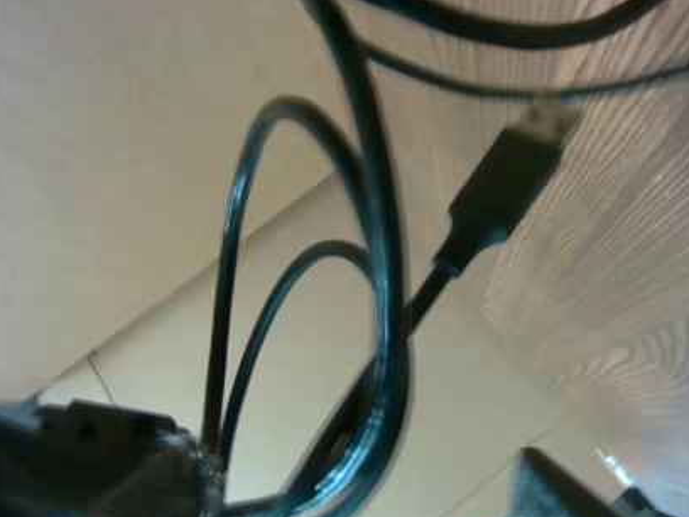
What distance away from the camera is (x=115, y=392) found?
110.3 cm

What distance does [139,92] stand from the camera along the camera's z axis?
2.081 ft

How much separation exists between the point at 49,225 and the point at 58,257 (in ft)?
0.24

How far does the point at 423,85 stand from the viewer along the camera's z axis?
503 millimetres

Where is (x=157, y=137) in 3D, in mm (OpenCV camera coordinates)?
(-235, -153, 708)

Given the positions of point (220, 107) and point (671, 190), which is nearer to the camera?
point (671, 190)

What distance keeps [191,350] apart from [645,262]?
0.90m

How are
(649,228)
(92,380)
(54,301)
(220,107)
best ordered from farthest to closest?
(92,380)
(54,301)
(220,107)
(649,228)

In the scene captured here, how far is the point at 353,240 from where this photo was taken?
1.09 meters

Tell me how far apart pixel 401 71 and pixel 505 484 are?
721mm

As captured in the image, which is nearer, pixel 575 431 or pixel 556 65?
pixel 556 65

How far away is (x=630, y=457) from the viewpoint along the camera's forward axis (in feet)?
2.53

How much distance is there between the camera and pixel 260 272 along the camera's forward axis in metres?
1.10

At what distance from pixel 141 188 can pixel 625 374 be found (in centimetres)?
64.5

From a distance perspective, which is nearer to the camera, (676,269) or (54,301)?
(676,269)

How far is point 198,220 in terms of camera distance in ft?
3.00

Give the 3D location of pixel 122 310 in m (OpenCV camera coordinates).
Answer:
(-0.392, 0.092, 0.986)

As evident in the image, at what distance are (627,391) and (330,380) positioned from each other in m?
0.55

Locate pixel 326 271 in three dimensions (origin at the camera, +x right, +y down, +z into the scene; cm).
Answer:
(-3.3, 2.5, 107.9)

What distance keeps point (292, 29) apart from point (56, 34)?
0.28 metres

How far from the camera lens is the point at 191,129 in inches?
28.89

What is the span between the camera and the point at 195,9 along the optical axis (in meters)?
0.59

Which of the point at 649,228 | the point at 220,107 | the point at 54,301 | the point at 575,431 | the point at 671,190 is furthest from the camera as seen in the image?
the point at 575,431
